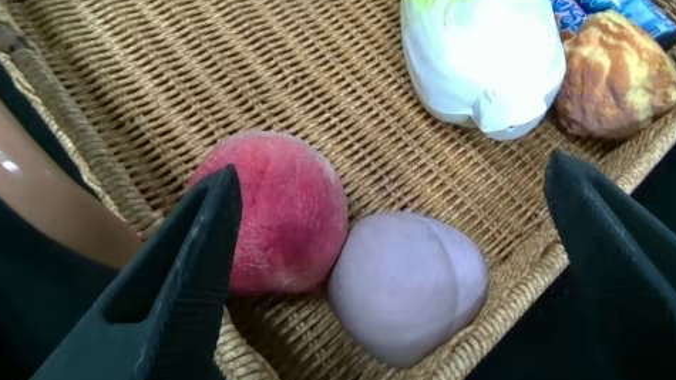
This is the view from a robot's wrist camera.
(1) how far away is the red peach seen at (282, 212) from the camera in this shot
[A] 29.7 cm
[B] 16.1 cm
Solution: B
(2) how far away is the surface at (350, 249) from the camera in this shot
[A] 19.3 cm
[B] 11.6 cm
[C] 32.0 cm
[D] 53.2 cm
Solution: A
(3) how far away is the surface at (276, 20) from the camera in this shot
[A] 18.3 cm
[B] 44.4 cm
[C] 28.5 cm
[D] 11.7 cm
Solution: C
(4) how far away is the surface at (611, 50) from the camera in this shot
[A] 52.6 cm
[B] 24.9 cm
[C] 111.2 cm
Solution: B
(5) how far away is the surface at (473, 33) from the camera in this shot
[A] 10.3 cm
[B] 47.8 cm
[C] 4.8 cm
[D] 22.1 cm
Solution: D
